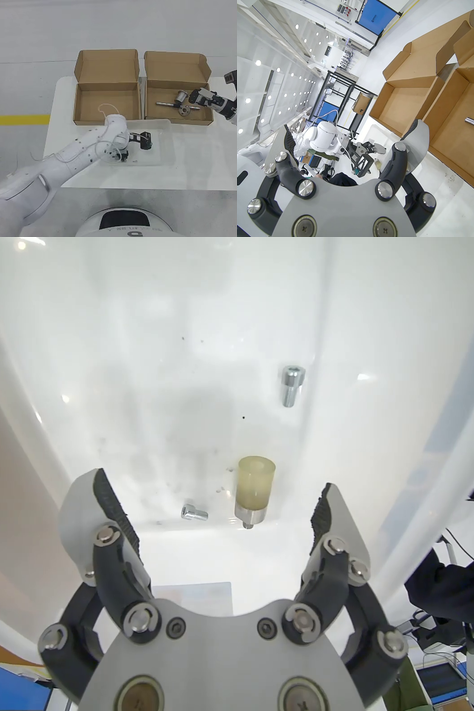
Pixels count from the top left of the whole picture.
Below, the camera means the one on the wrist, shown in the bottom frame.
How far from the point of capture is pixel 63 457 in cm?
14.4

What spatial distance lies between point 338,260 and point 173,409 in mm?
114

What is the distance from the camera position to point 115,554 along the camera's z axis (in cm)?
7.4

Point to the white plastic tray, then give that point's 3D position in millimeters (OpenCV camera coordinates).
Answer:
(5, 372), at (-138, -61, 111)

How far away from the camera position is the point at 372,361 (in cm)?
12.7

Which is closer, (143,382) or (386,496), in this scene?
(143,382)

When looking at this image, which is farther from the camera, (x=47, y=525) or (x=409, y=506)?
(x=409, y=506)

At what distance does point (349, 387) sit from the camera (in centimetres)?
13.5

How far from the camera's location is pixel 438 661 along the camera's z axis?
102.53 inches

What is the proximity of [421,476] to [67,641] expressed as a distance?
0.24 meters

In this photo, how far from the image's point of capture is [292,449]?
0.511ft

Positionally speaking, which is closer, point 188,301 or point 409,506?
point 188,301

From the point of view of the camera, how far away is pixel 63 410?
127mm

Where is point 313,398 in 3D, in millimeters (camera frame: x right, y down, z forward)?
(48, -47, 137)

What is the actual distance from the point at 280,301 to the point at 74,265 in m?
0.10

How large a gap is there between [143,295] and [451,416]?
209 mm

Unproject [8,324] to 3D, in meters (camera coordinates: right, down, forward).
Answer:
(-0.124, -0.082, 0.100)

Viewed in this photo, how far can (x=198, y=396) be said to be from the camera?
5.14 inches

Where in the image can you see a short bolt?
[193, 512]

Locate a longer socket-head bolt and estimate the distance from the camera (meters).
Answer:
[292,383], 0.130 meters
